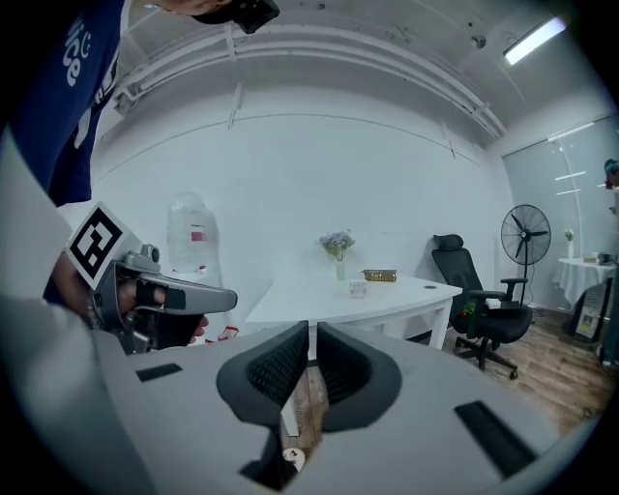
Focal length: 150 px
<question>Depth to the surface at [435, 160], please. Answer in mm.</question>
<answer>Approximately 1214 millimeters</answer>
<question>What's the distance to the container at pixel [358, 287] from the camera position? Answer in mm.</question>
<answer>Approximately 575 millimeters</answer>
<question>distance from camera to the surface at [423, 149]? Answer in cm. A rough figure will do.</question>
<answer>Approximately 120 centimeters</answer>
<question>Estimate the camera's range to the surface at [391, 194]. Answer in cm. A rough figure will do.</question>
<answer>Approximately 113 centimeters</answer>
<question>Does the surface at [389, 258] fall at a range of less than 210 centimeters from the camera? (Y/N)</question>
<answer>Y</answer>
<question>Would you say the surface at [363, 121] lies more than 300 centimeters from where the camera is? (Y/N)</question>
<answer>N</answer>
